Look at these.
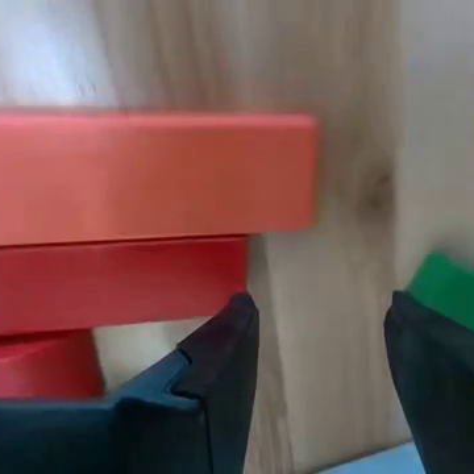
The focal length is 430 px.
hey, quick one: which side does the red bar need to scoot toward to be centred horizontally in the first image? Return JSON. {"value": "right"}
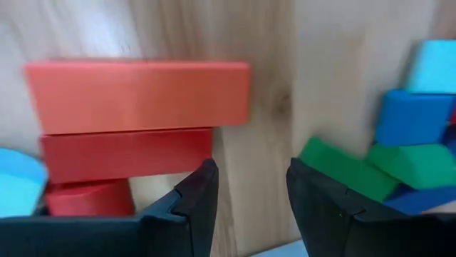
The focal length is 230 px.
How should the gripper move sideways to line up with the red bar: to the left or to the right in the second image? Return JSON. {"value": "left"}
